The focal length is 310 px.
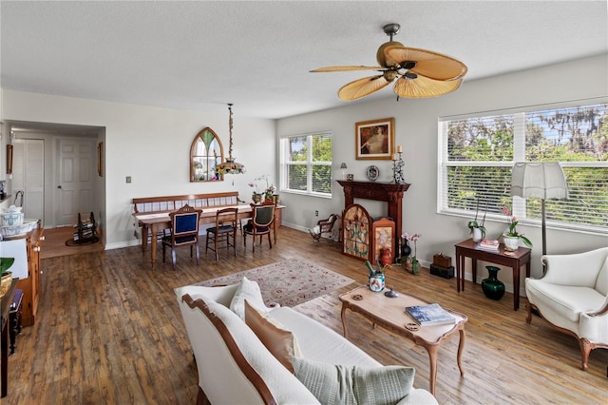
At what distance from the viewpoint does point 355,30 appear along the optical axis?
8.13 ft

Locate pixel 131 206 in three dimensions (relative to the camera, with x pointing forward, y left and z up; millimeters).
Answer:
(5605, 3128, -78)

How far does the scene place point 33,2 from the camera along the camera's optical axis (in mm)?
2062

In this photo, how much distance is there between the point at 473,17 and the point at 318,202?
453 centimetres

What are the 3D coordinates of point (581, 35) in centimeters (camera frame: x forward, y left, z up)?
(254, -229, 137)

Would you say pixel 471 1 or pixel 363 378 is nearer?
pixel 363 378

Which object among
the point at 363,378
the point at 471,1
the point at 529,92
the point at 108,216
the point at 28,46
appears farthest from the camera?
the point at 108,216

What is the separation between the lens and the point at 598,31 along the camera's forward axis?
2475 millimetres

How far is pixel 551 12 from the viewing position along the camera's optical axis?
2.18m

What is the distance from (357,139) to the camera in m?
5.43

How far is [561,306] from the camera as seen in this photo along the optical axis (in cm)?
244

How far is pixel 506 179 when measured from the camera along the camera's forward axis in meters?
3.71

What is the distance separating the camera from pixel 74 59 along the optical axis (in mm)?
3168

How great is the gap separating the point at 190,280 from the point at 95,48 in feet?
8.97

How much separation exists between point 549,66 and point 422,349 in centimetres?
319

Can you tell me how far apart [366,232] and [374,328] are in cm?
215

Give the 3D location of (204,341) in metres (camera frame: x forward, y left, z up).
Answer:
(1.50, 0.48, -0.68)

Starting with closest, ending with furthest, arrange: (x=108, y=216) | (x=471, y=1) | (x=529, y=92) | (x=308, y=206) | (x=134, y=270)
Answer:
(x=471, y=1) < (x=529, y=92) < (x=134, y=270) < (x=108, y=216) < (x=308, y=206)

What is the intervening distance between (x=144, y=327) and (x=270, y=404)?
2.38m

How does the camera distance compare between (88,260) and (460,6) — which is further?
(88,260)

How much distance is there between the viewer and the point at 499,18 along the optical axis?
2266 millimetres

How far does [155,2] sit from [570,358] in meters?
3.98

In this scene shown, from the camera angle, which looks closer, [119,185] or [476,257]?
[476,257]
